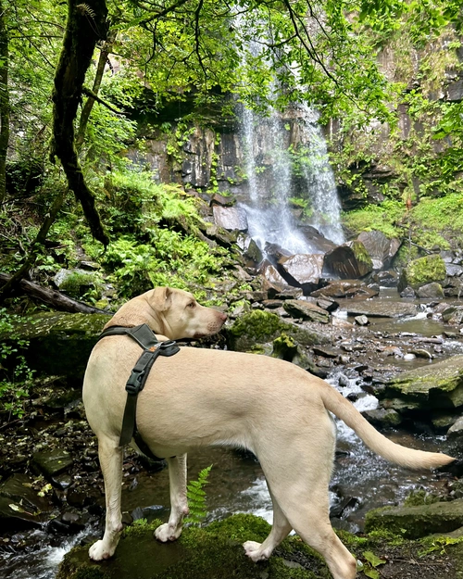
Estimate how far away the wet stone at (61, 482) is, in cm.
443.8
